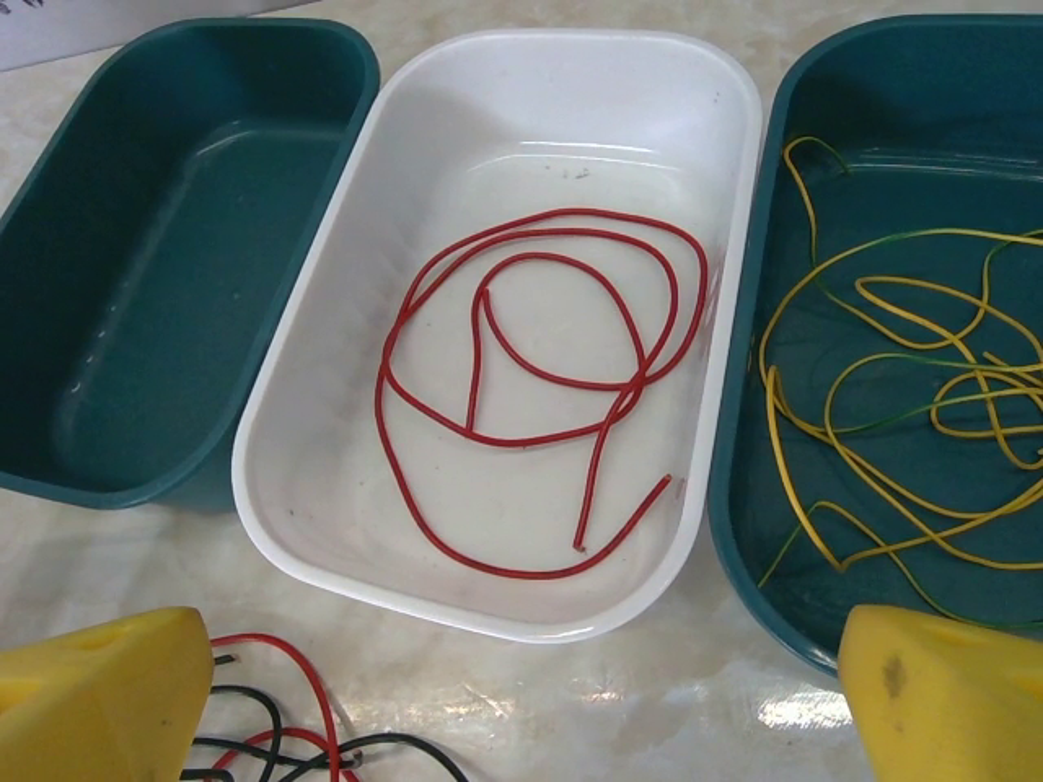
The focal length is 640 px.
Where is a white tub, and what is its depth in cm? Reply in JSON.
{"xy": [512, 123], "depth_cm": 31.9}
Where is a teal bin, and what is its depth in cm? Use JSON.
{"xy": [157, 232], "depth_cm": 36.0}
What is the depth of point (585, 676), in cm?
23.9
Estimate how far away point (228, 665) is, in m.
0.266
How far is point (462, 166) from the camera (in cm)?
32.9
